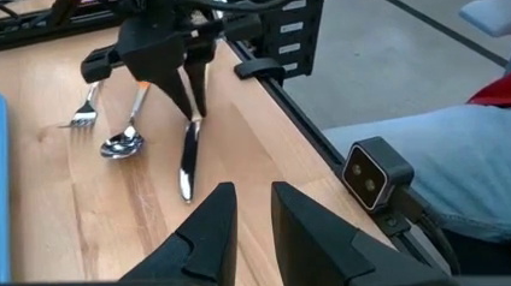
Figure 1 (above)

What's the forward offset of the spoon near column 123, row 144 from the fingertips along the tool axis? Approximately 26.0 centimetres.
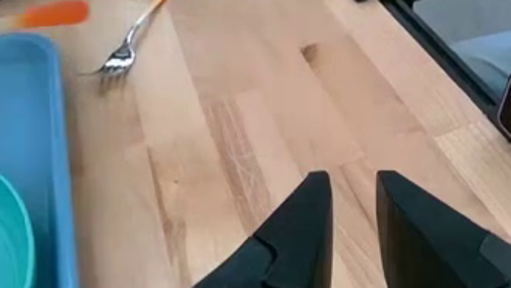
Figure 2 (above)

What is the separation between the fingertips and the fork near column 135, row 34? Approximately 40.3 centimetres.
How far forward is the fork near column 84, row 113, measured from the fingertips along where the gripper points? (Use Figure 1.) Approximately 31.7 centimetres.
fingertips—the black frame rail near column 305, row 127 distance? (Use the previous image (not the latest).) Approximately 30.9 centimetres.
